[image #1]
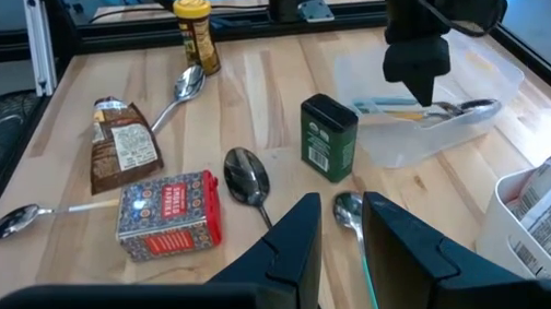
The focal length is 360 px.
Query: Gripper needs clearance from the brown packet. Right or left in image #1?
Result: right
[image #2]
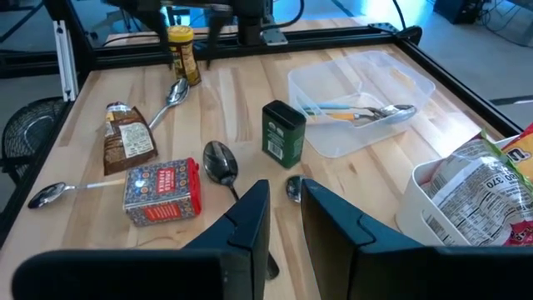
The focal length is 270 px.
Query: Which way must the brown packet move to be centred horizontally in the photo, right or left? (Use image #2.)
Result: right
